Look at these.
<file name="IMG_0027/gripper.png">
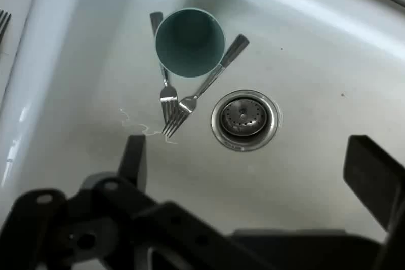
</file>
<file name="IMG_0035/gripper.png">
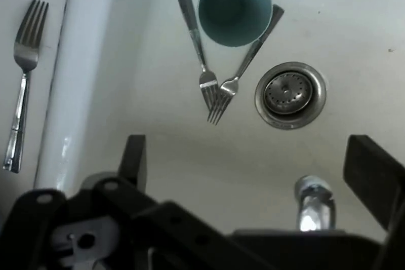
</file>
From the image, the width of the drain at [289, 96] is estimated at 11.6 cm.
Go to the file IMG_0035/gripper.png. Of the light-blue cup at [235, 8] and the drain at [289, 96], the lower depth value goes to the light-blue cup.
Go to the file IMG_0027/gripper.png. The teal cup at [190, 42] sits 56.1 cm from the camera.
